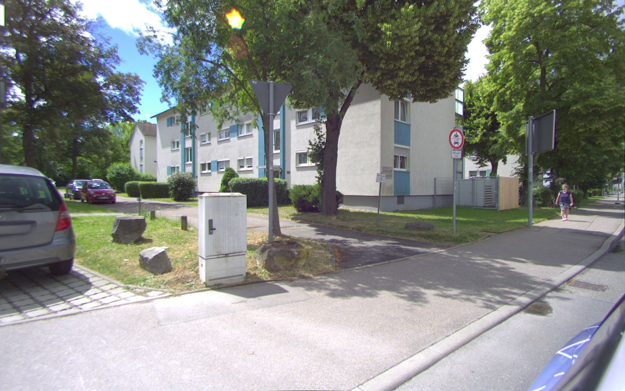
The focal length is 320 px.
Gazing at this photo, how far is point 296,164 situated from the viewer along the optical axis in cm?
2116

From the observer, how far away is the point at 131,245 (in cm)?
670

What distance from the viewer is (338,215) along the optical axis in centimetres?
1291

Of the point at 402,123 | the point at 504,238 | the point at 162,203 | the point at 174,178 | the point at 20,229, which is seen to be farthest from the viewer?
the point at 174,178

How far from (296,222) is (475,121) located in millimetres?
26908

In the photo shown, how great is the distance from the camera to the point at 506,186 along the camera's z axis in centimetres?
1873

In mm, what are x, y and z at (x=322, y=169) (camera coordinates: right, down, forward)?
(595, -907, 13514)

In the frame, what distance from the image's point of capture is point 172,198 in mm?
24991

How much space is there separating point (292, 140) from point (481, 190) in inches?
480

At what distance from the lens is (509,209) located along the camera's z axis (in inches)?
700

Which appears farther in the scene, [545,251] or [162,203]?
[162,203]

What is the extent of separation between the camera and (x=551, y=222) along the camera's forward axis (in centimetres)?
1347

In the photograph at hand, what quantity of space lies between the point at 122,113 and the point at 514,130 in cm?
2593

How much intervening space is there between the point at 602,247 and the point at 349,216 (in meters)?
7.54

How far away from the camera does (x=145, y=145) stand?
53.0 m

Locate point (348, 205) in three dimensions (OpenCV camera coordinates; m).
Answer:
(2.24, 0.73, 18.19)

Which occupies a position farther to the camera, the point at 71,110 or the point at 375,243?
the point at 71,110

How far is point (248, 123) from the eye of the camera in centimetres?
2542

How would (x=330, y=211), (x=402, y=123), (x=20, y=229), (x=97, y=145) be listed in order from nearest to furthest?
1. (x=20, y=229)
2. (x=330, y=211)
3. (x=402, y=123)
4. (x=97, y=145)

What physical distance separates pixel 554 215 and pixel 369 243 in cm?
1392

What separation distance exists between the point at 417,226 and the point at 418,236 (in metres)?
0.54

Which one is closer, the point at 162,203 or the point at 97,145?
the point at 162,203

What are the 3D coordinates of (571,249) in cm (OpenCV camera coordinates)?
(654, 139, 804)
